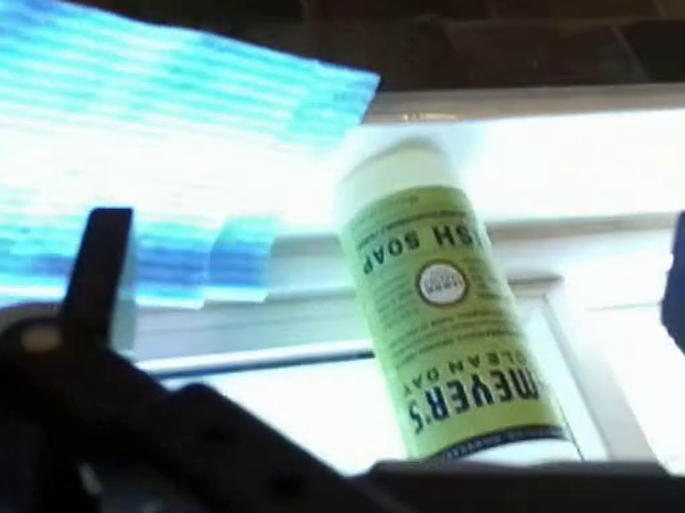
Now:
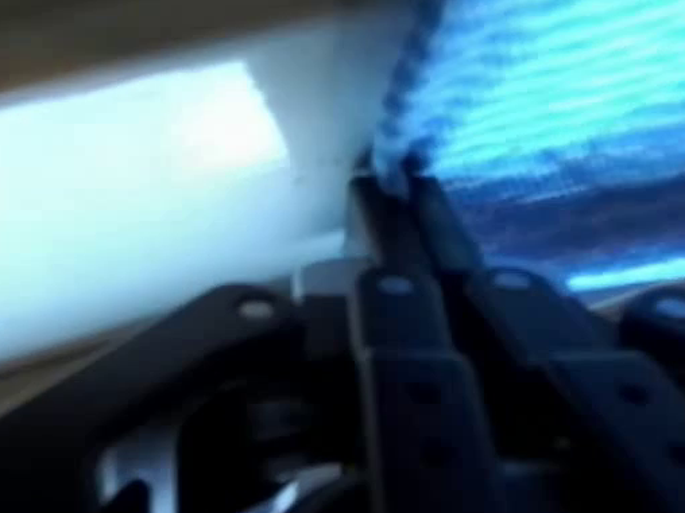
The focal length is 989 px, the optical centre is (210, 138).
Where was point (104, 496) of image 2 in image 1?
on the gripper
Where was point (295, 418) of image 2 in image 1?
on the gripper
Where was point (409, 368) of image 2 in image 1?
on the gripper
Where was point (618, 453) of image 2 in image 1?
on the gripper
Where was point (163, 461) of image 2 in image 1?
on the gripper
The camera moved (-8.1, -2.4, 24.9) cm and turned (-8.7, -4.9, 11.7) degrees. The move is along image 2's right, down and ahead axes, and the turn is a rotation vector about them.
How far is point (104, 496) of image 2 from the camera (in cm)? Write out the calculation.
In image 1: it moves with the camera, so can't triangulate
Depth: about 9.5 cm
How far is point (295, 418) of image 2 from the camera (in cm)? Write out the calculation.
In image 1: it moves with the camera, so can't triangulate
Depth: about 12.3 cm
